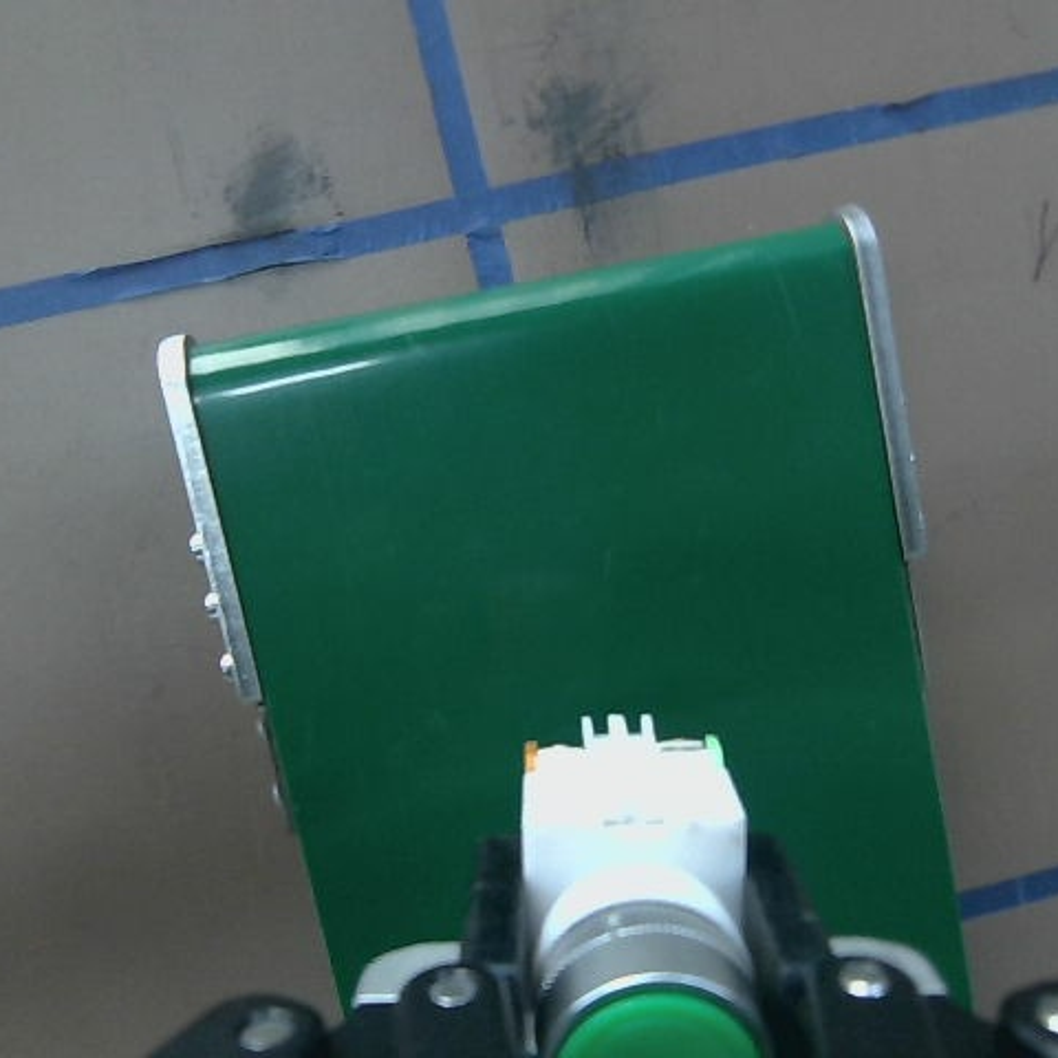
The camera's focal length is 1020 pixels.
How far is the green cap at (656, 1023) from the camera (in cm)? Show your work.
Physical size ~ 1.7 cm
Endpoints: (578, 1023), (739, 1023)
Size in the image = 739 - 578 = 161 px
Depth = focal length * physical size / size in the image = 1020 * 1.7 / 161 = 10.8 cm
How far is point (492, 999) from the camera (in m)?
0.111
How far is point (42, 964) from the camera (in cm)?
28.6
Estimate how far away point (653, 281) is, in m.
0.218
